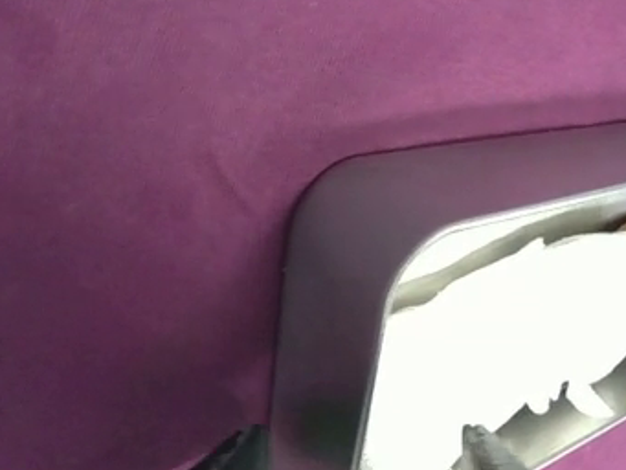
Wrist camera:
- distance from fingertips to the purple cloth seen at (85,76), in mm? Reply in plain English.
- Straight-line range from the fingertips to the purple cloth: 85 mm.
